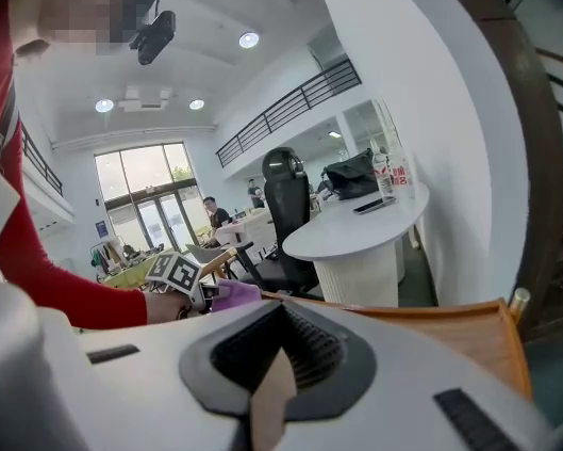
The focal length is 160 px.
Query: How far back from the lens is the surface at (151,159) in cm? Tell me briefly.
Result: About 438 centimetres from the camera.
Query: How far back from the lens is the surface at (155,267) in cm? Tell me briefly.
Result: About 26 centimetres from the camera.
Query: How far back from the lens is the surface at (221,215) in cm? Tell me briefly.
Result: About 246 centimetres from the camera.
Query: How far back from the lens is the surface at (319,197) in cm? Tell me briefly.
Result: About 363 centimetres from the camera.
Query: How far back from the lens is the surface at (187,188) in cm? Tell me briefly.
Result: About 530 centimetres from the camera.
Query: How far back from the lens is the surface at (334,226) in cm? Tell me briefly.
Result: About 53 centimetres from the camera.
